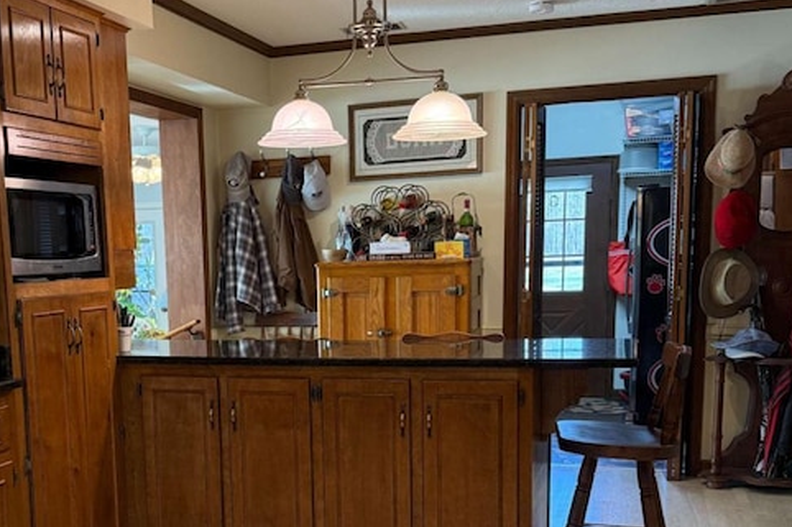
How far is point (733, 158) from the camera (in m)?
5.047
